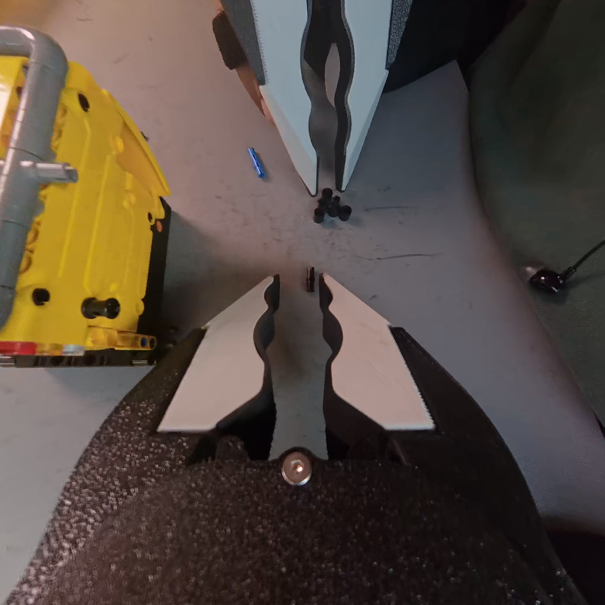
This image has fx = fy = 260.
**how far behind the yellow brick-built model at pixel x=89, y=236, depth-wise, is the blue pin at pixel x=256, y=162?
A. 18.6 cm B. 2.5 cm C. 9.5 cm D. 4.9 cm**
C

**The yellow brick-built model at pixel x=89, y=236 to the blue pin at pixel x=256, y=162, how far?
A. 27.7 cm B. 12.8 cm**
B

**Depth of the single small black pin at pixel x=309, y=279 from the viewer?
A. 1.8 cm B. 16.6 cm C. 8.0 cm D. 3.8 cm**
B

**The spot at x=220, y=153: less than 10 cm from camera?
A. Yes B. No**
B

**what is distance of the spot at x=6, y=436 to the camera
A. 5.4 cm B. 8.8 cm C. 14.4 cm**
C

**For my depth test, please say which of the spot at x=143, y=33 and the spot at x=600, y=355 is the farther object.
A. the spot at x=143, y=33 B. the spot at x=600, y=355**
A

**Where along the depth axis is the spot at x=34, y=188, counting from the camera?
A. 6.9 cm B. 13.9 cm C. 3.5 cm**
A

